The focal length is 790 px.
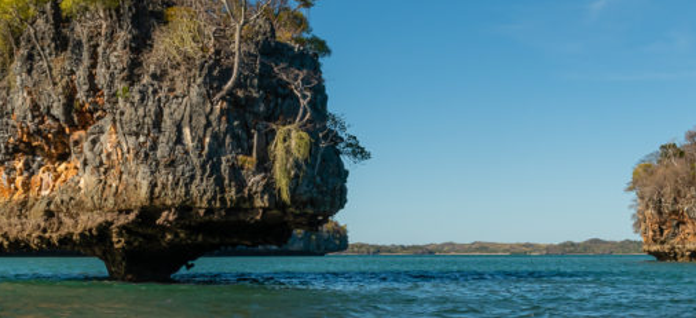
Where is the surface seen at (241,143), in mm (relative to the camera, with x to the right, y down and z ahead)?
(-3310, -506, 26244)

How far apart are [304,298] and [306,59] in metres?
10.1

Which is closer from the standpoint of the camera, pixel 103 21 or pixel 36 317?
pixel 36 317

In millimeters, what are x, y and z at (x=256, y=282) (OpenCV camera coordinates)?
(-3319, 4659, 31097)

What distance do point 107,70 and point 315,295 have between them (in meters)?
10.2

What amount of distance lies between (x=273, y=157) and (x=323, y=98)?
13.1 ft

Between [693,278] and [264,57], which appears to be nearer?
[264,57]

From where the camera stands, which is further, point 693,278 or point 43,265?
point 43,265

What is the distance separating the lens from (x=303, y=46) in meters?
30.3

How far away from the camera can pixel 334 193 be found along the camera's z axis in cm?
2848

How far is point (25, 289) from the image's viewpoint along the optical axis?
26226 millimetres

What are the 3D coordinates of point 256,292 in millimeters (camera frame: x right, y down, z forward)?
(-2617, 3963, 24545)

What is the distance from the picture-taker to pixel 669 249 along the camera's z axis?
73676mm

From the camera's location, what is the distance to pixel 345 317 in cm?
1699

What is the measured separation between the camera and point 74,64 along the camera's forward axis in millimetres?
27873

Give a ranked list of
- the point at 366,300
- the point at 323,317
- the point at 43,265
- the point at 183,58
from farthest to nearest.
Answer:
the point at 43,265
the point at 183,58
the point at 366,300
the point at 323,317

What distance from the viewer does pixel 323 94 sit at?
96.9 feet

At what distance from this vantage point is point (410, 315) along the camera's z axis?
57.6ft

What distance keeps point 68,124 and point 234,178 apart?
6.52 meters

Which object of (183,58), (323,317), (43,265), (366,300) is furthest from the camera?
(43,265)

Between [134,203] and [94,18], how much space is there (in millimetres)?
6639

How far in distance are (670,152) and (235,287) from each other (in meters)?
59.6

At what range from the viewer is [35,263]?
283 ft
